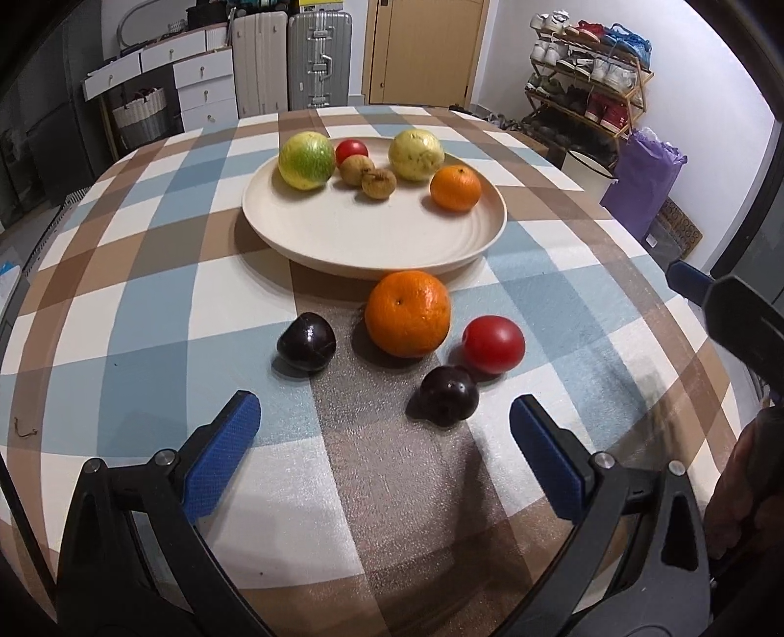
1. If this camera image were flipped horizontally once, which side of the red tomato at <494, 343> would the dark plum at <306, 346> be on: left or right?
right
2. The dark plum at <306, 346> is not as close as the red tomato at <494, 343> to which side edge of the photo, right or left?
right
